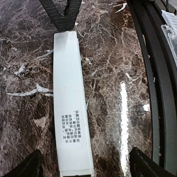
Input: From the camera, how far is the white remote control at 68,84? Report lengths in millimetres. Roughly is fine. Tell me briefly.
Output: Depth: 118 mm.
Input: From the camera, how far is the surface at 93,134? Report lengths in millimetres. Roughly is fine. Tell me briefly.
Output: Depth: 126 mm.
Input: From the camera, how far is the surface at 153,134? Report lengths in millimetres. Roughly is fine. Tell me briefly.
Output: Depth: 125 mm.
Input: From the camera, how far is the surface at 69,86? Report lengths in millimetres. Roughly is fine. Tell me briefly.
Output: Depth: 118 mm.
Input: From the camera, how far is the surface at 112,161? Report lengths in millimetres. Roughly is fine. Tell me briefly.
Output: Depth: 114 mm.
Input: From the camera, how far is the surface at 146,34? Report lengths in millimetres. Roughly is fine. Tell me briefly.
Output: Depth: 187 mm.
Input: Measure the white remote control at 68,84 to the surface at 112,161, straight line. Report lengths in millimetres. Roughly is fine. Tell me briefly.
Output: About 90 mm, straight-line.
